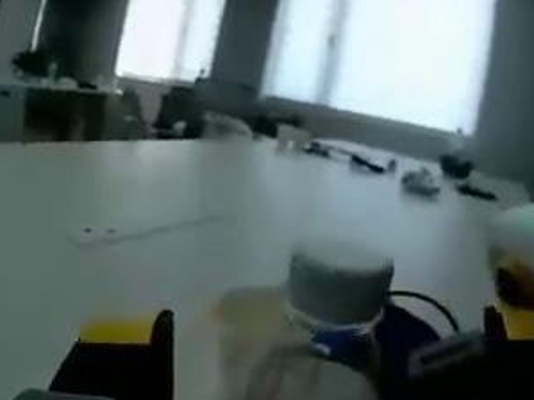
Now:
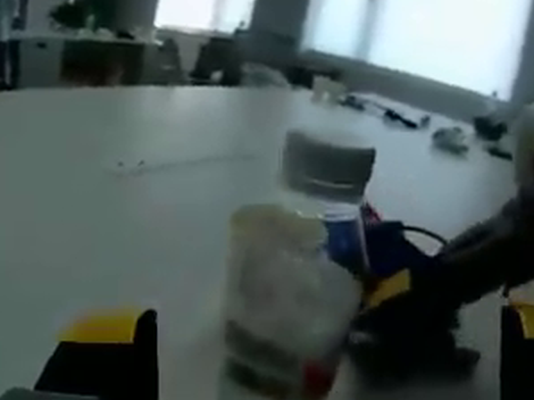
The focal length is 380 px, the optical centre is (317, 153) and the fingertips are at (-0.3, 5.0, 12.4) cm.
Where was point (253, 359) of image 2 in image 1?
out of view
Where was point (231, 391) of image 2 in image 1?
out of view
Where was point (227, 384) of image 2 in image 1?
out of view
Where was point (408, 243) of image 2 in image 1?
[398, 309]
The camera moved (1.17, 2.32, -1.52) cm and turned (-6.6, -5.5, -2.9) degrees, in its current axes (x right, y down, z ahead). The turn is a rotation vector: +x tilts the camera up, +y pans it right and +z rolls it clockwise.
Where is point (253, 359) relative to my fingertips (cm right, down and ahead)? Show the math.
Same point in image 1: out of view, so can't triangulate
Depth: about 12.9 cm
Right of the camera: about -2.5 cm
Down from the camera: about 7.9 cm
Offset = (right, down, depth) - fingertips = (-2.5, 7.9, 12.9) - (-0.3, 5.0, 12.4) = (-2.2, 2.9, 0.5) cm
Between the fingers? no
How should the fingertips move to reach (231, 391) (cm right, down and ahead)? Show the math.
Same point in image 1: out of view, so can't triangulate
Depth: about 14.2 cm
Right of the camera: about -3.9 cm
Down from the camera: about 10.7 cm
Offset = (right, down, depth) - fingertips = (-3.9, 10.7, 14.2) - (-0.3, 5.0, 12.4) = (-3.6, 5.7, 1.8) cm
Between the fingers? no
